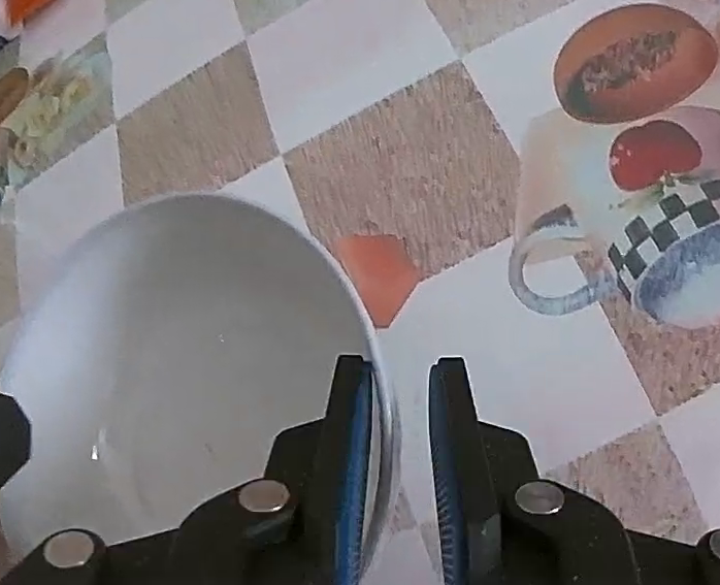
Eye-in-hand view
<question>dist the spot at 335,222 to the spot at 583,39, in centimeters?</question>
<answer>9.6 cm.</answer>
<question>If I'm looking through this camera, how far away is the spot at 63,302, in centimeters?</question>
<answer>16.0 cm.</answer>
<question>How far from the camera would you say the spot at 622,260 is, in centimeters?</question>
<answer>15.5 cm.</answer>
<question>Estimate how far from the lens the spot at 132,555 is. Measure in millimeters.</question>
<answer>74 mm.</answer>
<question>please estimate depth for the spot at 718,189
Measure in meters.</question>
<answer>0.148 m.</answer>
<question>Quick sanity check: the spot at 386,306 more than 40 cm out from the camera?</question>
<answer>No.</answer>
